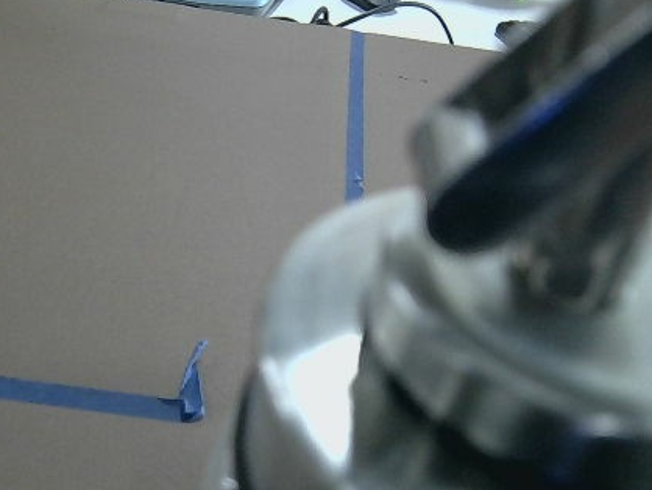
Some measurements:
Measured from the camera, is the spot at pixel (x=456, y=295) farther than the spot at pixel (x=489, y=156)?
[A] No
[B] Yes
[B] Yes
